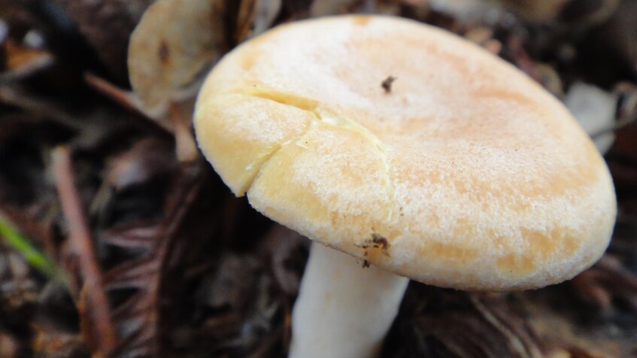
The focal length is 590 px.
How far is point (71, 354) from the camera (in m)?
0.08
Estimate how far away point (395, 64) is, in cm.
9.0
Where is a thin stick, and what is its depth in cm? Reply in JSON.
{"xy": [86, 263], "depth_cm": 9.0}
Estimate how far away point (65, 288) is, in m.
0.09
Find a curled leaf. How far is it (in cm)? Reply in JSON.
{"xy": [182, 31], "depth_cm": 9.7}
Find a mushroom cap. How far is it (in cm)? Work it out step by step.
Pixel: (407, 151)
Endpoints: (206, 82), (612, 223)
Apparent size = sqrt((612 - 206)^2 + (223 - 82)^2) = 430 px
Real size: about 5.1 cm
Depth = focal length * real size / apparent size = 590 * 5.1 / 430 = 7.0 cm
